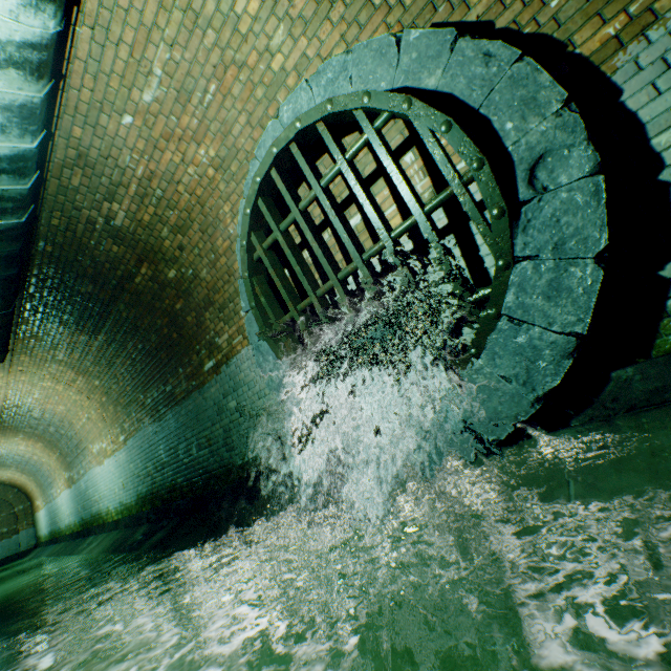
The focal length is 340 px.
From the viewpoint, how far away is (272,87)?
3.18m

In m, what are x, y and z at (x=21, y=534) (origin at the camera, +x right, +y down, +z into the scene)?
(-19.00, 12.02, 20.30)

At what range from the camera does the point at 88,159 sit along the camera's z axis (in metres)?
3.94

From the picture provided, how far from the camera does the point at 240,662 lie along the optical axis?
1.74 meters

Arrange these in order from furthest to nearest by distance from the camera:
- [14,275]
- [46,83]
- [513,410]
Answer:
[14,275] → [46,83] → [513,410]

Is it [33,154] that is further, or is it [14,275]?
[14,275]

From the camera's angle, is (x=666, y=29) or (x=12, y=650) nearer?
(x=666, y=29)

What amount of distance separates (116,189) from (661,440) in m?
5.61

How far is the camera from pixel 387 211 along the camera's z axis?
117 inches

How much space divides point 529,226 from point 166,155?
3.91 meters

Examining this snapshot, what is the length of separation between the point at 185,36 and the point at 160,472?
6993 millimetres

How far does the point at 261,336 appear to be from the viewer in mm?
3861

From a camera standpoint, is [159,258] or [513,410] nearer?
[513,410]

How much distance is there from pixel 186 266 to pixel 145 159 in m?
1.43

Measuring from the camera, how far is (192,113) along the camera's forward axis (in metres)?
3.51

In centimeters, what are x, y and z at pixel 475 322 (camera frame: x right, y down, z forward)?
(106, -10, 253)

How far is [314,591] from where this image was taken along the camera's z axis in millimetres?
1908

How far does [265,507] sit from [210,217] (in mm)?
3588

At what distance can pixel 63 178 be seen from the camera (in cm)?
410

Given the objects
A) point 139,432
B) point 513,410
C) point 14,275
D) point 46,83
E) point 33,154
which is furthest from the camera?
point 139,432

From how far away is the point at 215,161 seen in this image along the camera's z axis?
381cm

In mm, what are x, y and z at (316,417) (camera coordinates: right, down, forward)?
(-190, 808, 3295)

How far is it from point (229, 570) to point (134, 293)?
4.65 metres
